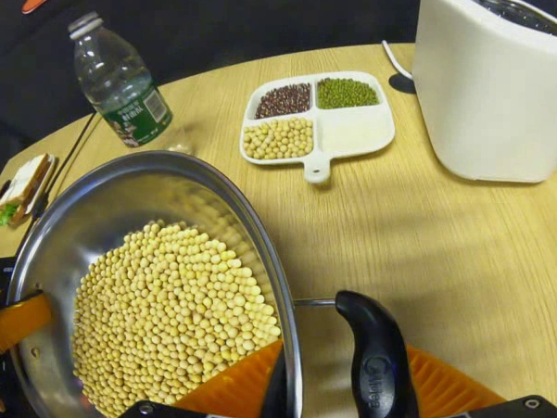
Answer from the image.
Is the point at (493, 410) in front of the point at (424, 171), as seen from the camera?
yep
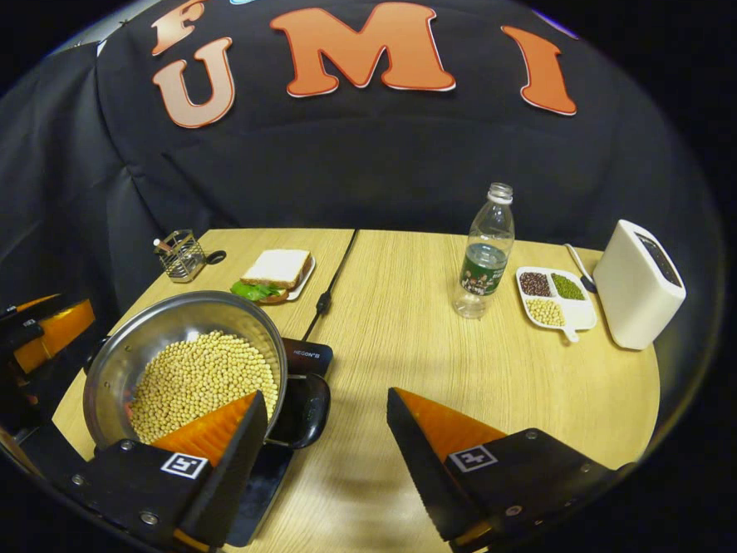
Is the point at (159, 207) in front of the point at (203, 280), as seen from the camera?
nope
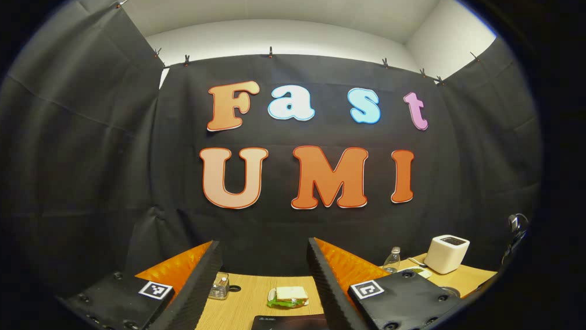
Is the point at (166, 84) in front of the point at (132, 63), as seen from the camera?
nope
